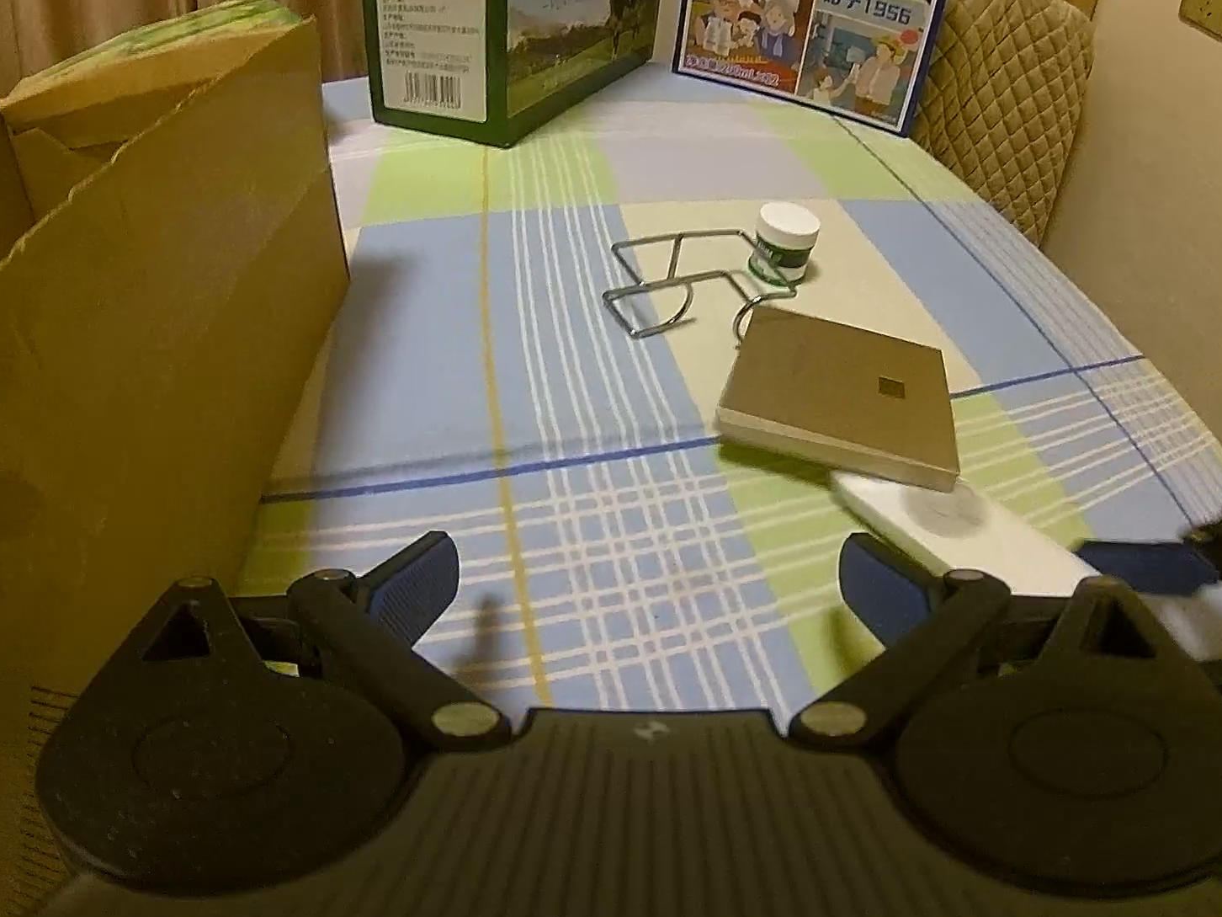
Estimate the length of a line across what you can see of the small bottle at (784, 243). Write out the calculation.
Physical size ≈ 2.7 cm
Opposite edges: (756, 237), (810, 250)
Size in pixels = √((810 - 756)² + (250 - 237)²) = 56 px
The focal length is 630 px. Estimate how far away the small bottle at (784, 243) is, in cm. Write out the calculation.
Distance = focal length × physical size / size in pixels = 630 × 2.7 / 56 = 30.4 cm
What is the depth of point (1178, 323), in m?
0.631
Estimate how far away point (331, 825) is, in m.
0.041
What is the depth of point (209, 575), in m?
0.146
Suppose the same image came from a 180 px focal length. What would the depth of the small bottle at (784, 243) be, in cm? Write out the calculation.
Distance = focal length × physical size / size in pixels = 180 × 2.7 / 56 = 8.7 cm
